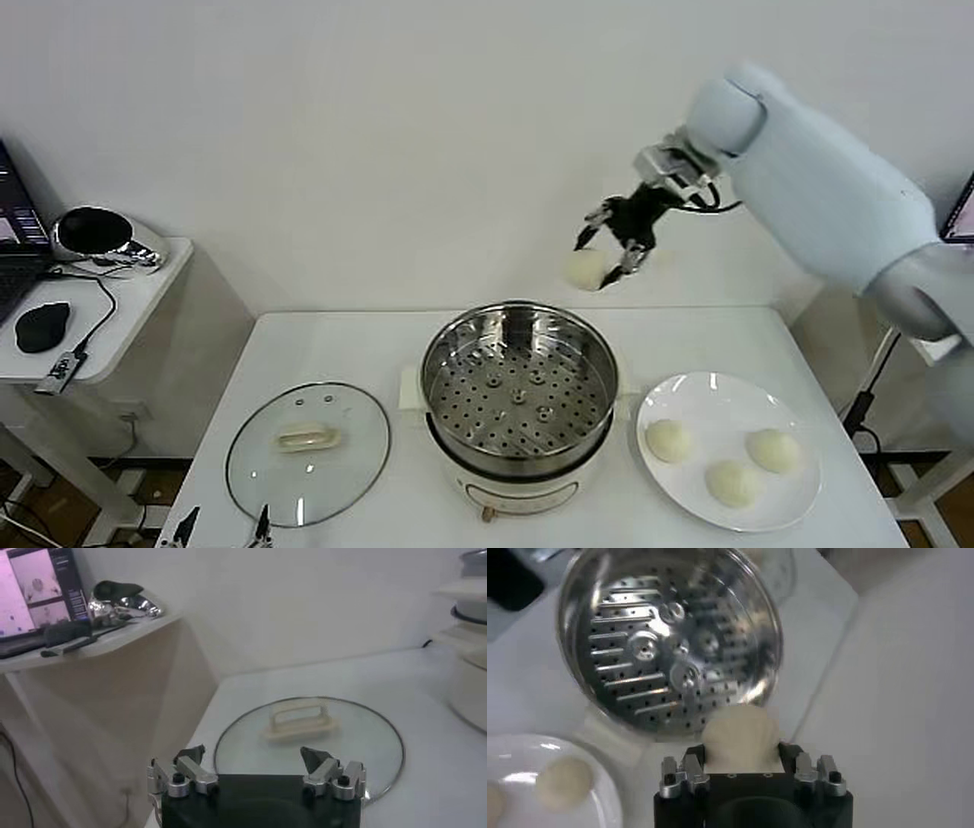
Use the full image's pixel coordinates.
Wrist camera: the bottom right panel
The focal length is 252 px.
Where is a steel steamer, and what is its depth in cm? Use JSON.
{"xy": [670, 639], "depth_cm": 39.4}
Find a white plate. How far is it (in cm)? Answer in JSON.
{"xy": [601, 800], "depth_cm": 43.5}
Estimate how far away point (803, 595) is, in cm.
70.4
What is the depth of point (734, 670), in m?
0.425
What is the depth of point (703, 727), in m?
0.394
